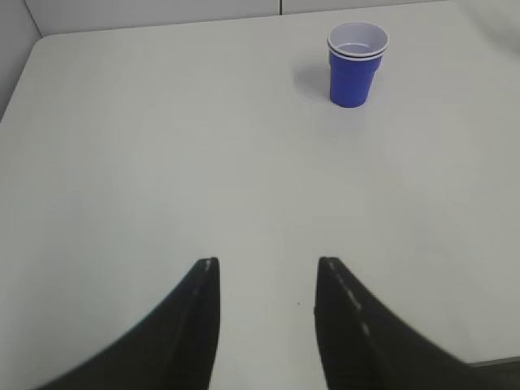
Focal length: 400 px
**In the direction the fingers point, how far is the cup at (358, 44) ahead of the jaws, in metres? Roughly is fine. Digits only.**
0.41

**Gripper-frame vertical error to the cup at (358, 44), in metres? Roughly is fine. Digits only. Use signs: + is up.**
0.05

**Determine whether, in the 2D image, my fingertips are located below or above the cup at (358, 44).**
below

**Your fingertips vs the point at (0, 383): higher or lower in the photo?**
higher

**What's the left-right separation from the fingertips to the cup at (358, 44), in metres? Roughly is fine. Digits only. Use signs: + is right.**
0.11

